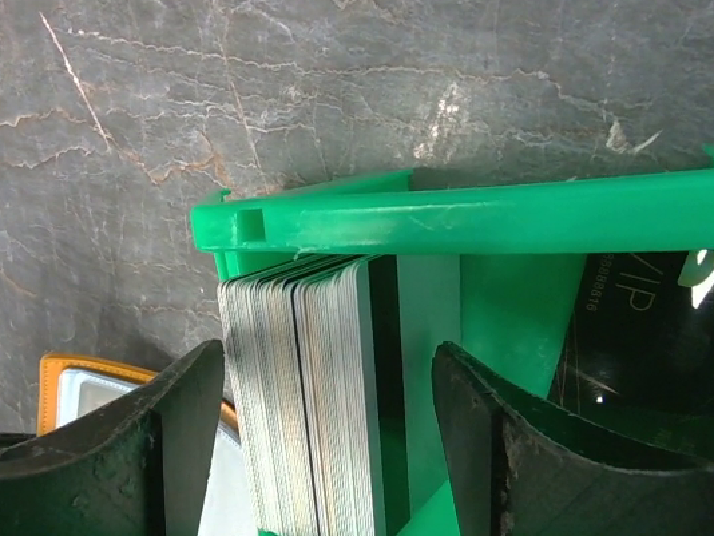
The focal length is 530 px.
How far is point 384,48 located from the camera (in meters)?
0.167

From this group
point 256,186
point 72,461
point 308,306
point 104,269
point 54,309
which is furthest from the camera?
point 54,309

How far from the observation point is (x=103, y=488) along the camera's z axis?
68 mm

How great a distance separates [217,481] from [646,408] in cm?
19.9

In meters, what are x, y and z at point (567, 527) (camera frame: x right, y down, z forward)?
(0.026, 0.032, 0.064)

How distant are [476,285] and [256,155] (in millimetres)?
95

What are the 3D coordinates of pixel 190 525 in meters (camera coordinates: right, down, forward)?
(-0.036, 0.056, 0.109)

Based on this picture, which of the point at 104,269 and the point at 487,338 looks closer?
the point at 487,338

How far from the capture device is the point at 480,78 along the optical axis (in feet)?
0.513

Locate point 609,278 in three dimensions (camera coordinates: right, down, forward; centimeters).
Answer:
(7.1, 0.3, 15.0)

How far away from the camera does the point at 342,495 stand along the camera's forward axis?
14.5 cm

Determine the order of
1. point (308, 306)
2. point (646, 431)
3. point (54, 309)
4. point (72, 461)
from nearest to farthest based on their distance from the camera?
point (72, 461) < point (308, 306) < point (646, 431) < point (54, 309)

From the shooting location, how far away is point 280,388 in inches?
5.71

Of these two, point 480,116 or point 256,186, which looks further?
point 256,186

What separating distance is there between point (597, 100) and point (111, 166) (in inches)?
7.81

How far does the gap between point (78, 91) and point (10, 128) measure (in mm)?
61

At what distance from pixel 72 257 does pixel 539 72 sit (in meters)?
0.235

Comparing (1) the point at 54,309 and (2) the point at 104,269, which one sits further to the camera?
(1) the point at 54,309

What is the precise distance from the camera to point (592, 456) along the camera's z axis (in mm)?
71

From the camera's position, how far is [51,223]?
26.7 cm

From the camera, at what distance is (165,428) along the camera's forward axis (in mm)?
93

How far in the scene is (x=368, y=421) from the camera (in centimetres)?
13.6

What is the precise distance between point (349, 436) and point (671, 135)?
4.51 inches
